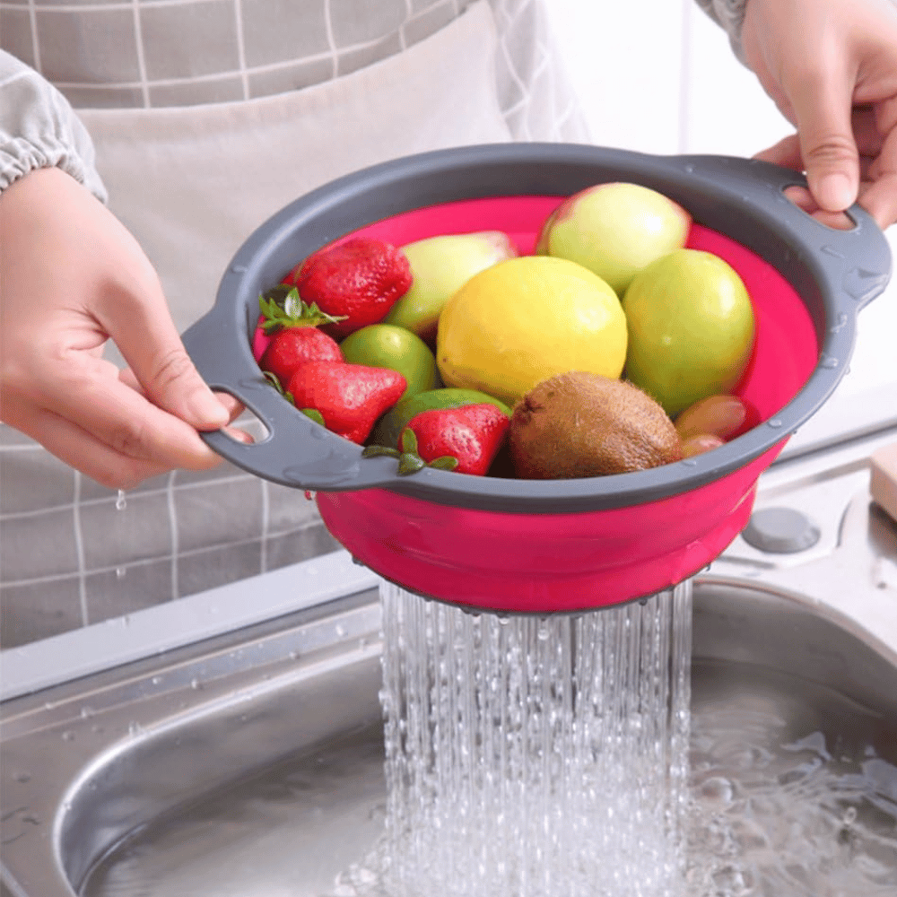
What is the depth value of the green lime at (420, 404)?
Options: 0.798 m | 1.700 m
0.798 m
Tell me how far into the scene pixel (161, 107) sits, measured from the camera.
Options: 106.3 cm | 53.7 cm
106.3 cm
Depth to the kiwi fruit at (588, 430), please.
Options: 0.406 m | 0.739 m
0.739 m
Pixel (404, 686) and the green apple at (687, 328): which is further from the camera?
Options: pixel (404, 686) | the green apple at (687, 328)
pixel (404, 686)
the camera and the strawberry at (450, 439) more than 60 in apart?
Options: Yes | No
No
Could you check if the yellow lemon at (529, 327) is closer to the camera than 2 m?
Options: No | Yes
Yes
